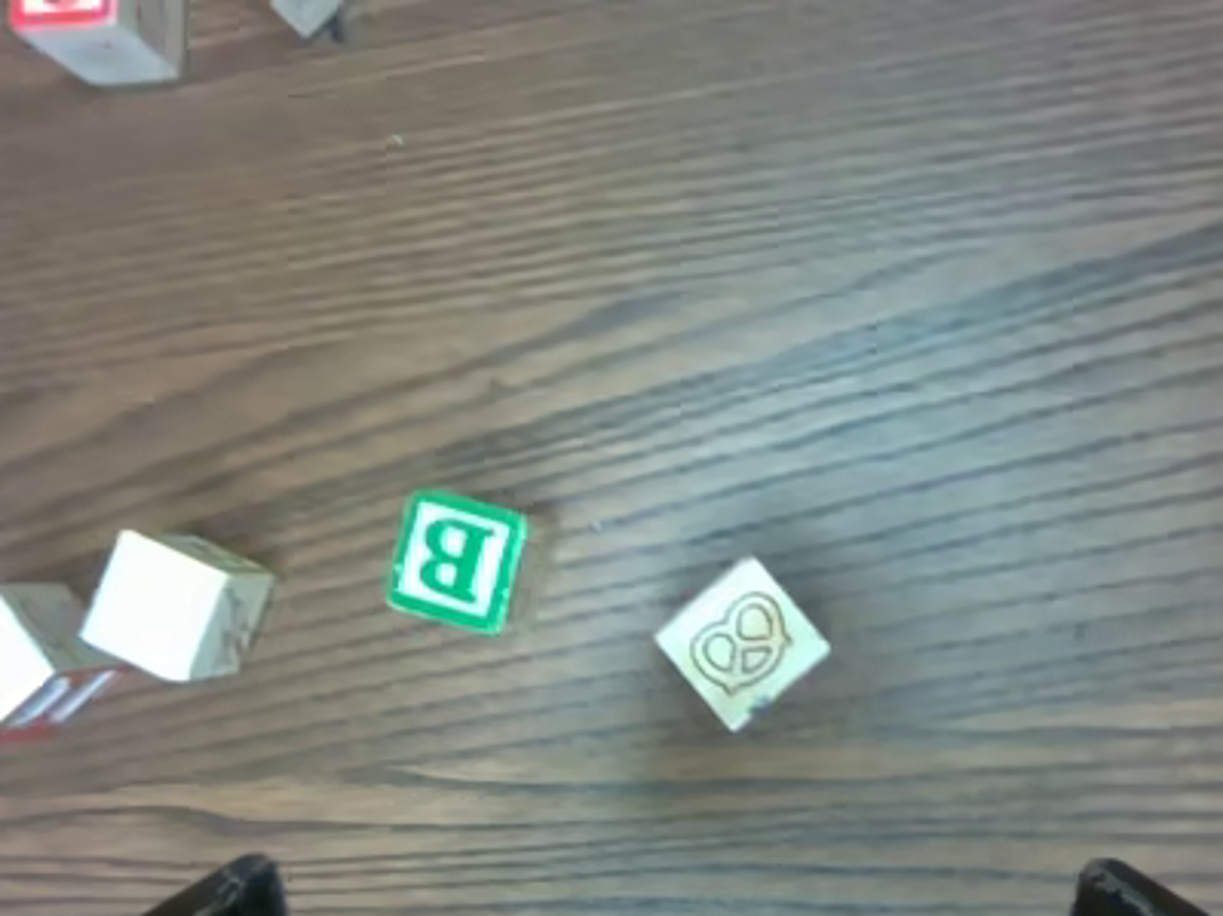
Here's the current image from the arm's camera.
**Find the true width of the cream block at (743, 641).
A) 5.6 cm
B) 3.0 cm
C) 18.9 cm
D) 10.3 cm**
B)

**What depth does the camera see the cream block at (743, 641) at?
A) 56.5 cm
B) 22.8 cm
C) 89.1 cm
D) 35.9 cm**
B)

